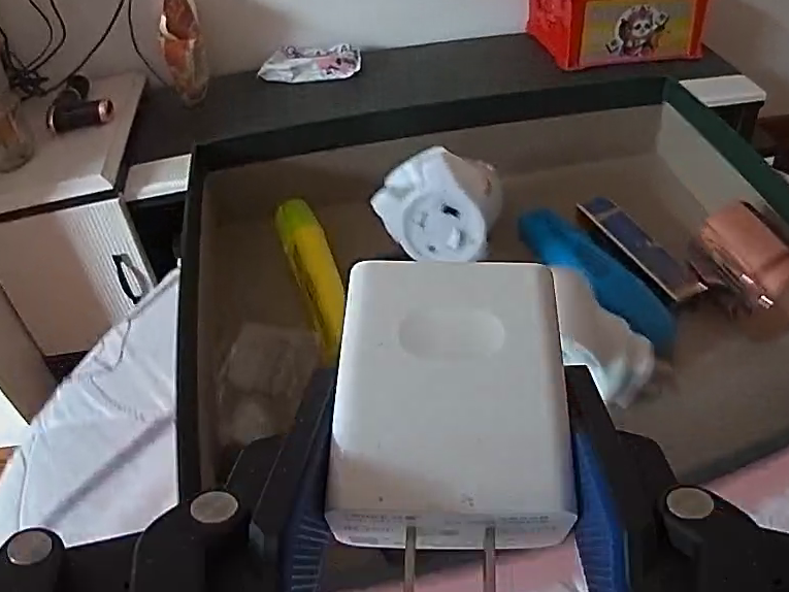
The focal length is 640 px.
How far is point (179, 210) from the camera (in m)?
0.971
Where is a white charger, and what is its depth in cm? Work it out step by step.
Pixel: (450, 400)
Edge pixels: (333, 440), (569, 443)
Span in pixels = sqrt((569 - 333)^2 + (443 - 440)^2) = 236 px
Actual span: about 3.7 cm
Distance from the camera = focal length * actual span / span in pixels = 640 * 3.7 / 236 = 10.0 cm
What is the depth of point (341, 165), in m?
0.336
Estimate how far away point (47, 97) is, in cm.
105.0
